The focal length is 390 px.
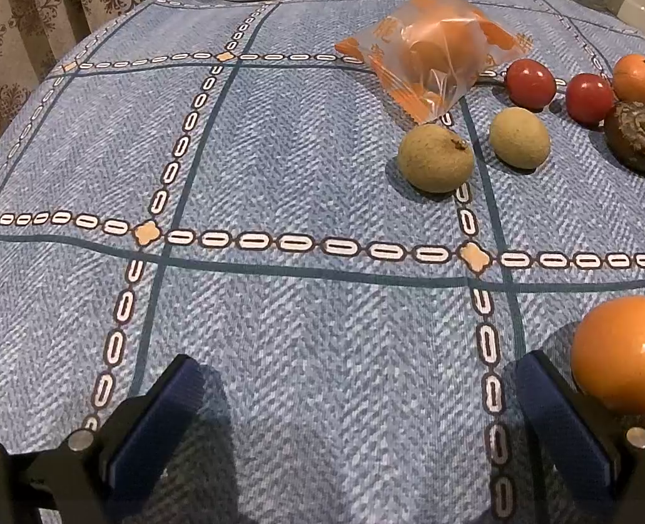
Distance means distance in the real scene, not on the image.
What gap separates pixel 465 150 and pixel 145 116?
0.538 ft

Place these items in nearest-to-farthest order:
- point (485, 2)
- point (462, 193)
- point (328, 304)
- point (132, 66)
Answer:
point (328, 304) → point (462, 193) → point (132, 66) → point (485, 2)

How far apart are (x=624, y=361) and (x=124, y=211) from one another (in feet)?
0.616

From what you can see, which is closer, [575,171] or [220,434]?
[220,434]

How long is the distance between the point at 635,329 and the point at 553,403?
0.099 feet

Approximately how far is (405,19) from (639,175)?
145mm

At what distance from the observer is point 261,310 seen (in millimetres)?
126

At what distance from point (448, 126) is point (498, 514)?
164 millimetres

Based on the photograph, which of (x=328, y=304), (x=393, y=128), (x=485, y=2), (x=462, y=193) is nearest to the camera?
(x=328, y=304)

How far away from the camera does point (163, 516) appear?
0.087 metres

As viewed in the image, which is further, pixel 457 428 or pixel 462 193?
pixel 462 193

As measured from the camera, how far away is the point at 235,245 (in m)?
0.140

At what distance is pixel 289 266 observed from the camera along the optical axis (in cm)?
13.4

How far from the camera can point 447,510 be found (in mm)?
85

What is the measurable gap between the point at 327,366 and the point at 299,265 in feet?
0.122

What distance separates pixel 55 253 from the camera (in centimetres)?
14.0

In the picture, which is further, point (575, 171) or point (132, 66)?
point (132, 66)

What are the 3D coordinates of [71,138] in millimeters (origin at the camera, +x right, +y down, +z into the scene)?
(-146, -68, 178)

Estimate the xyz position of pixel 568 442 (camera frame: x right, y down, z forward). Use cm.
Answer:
(5.6, 4.3, 6.9)

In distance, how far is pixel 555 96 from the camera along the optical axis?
181 millimetres

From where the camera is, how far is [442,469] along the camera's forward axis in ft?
0.304

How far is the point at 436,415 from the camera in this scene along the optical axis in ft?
0.335

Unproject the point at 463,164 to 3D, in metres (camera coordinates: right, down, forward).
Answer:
(0.052, -0.036, 0.133)
